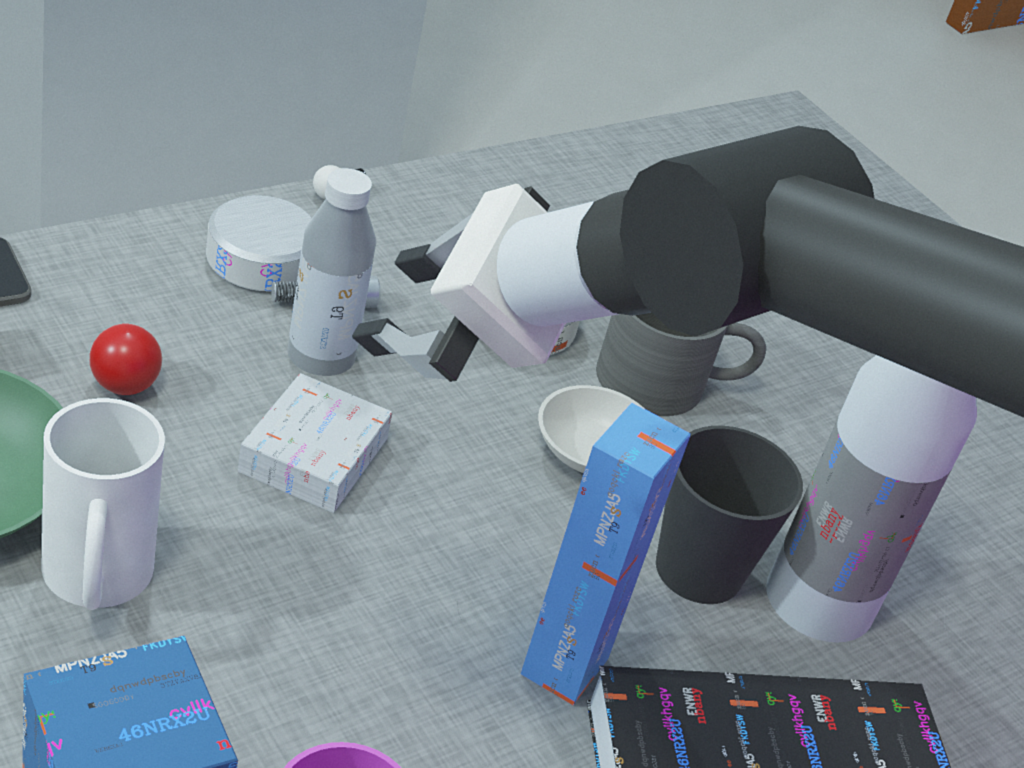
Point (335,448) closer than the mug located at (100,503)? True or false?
false
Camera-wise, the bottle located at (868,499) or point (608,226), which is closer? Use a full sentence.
Between the bottle located at (868,499) and point (608,226), the one more in the foreground is point (608,226).
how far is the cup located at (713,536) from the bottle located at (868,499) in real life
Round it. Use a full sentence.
The distance from the bottle located at (868,499) to the cup located at (713,536) is 10 cm.
